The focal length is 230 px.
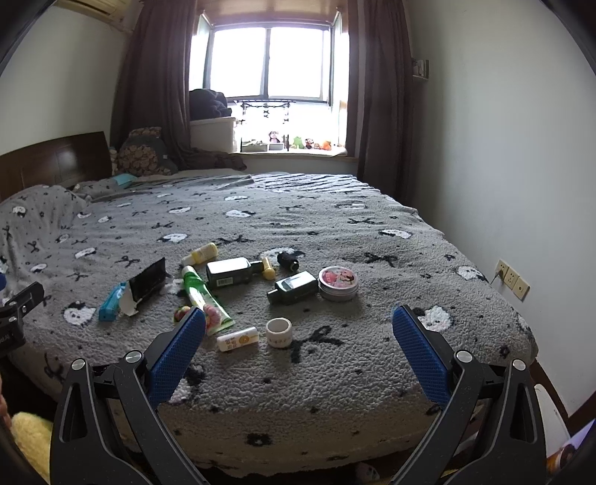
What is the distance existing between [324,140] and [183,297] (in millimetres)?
2367

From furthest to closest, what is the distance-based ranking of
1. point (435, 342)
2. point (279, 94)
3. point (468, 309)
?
point (279, 94) → point (468, 309) → point (435, 342)

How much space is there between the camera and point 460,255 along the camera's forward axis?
0.488 m

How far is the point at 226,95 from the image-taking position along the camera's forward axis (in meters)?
2.021

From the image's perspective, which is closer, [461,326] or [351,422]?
[351,422]

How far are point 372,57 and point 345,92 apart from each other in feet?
1.361

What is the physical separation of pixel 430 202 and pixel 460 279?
136.3cm

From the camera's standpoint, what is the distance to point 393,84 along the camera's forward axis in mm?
1346

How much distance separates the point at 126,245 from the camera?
0.512 meters

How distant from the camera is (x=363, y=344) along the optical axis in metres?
0.269

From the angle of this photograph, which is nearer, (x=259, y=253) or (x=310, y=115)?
(x=259, y=253)

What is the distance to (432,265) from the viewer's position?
0.452m

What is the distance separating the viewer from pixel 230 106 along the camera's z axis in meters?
1.926

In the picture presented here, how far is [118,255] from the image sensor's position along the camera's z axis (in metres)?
0.464

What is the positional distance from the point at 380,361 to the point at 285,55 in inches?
109.32

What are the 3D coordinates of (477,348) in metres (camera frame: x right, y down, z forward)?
(0.265, 0.152, 0.234)

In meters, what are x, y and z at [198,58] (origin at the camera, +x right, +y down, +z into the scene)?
(-1.067, -2.013, 1.693)
